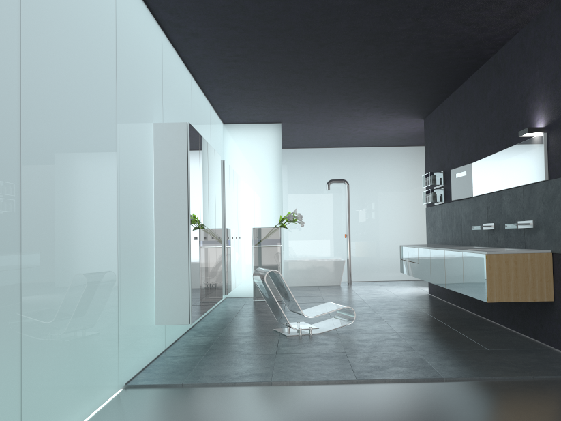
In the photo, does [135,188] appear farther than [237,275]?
No

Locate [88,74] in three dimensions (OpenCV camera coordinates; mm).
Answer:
(-1459, -1034, 4665)

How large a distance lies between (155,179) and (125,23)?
172 centimetres

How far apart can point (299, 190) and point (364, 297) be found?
5122mm

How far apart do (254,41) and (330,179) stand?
948 cm

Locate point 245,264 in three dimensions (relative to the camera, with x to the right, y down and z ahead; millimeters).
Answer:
(-764, 1165, 13090)

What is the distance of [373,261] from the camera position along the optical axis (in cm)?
1683

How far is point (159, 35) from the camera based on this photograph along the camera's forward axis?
7106 mm

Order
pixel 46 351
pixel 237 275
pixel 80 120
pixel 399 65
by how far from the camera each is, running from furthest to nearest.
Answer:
pixel 237 275 > pixel 399 65 > pixel 80 120 > pixel 46 351

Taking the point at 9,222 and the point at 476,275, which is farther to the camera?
the point at 476,275

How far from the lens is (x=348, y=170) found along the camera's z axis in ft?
55.6

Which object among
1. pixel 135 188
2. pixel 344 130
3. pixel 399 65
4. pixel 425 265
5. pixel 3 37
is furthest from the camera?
pixel 344 130

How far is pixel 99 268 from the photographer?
4.82 m

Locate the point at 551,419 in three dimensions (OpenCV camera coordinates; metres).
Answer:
(1.90, 1.46, 4.16)

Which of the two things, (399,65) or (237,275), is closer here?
(399,65)

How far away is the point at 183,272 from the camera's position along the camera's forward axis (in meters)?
6.63

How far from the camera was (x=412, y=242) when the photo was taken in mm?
16811

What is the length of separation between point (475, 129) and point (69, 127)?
6840mm

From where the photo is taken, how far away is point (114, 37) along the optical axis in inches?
210

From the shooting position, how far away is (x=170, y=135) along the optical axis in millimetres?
6701

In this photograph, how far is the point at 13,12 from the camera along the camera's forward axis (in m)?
3.44

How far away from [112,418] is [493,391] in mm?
3032

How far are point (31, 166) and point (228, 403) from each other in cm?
238
